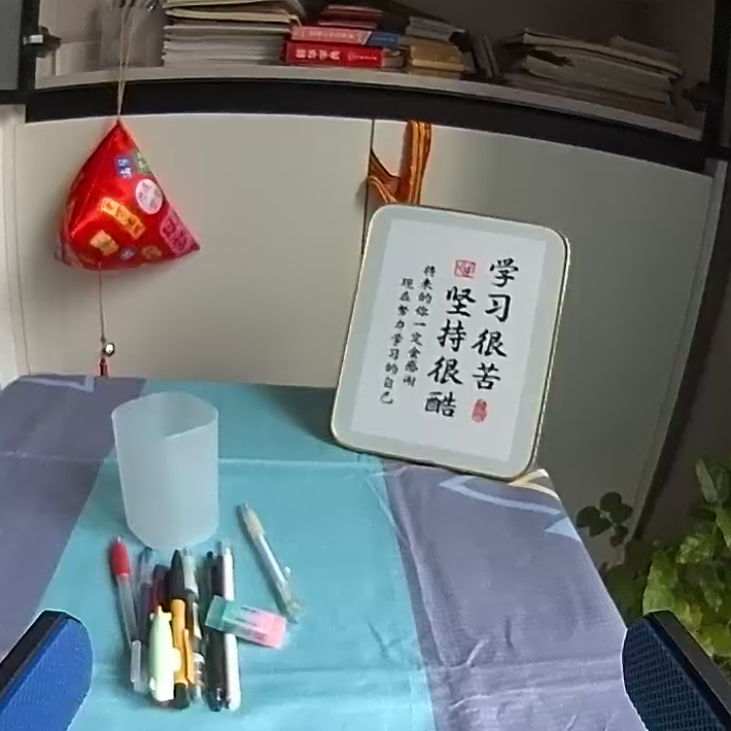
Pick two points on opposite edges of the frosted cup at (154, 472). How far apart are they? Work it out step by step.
True span ≈ 7.1 cm
Edges: (119, 472), (217, 472)
Span in pixels = 217 - 119 = 98 px
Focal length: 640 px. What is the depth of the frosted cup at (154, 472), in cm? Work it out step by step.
Distance = focal length · true span / span in pixels = 640 · 7.1 / 98 = 46.4 cm
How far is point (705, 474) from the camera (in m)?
0.599
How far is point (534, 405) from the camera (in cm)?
56.5
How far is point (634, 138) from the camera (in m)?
0.805
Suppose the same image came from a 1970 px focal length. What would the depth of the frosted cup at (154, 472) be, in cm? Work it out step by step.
Distance = focal length · true span / span in pixels = 1970 · 7.1 / 98 = 142.7 cm
